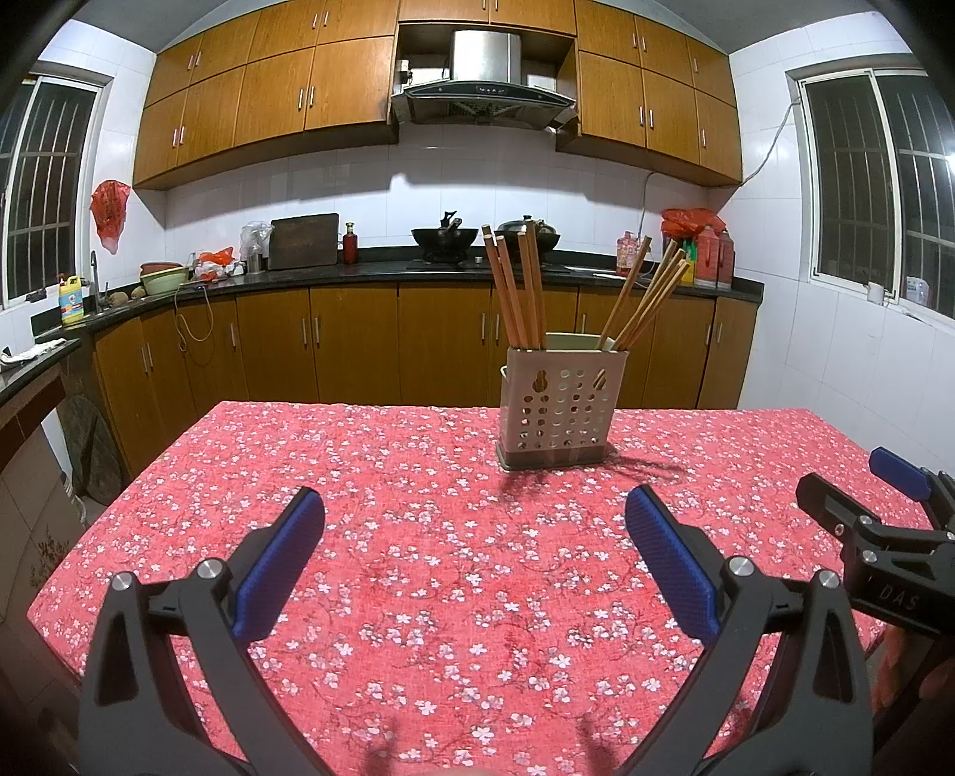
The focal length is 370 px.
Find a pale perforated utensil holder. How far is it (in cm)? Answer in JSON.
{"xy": [558, 394], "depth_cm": 37.0}
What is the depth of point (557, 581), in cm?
25.4
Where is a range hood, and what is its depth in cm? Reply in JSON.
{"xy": [485, 90], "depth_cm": 119.8}
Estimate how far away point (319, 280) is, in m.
1.32
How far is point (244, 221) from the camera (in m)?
1.64
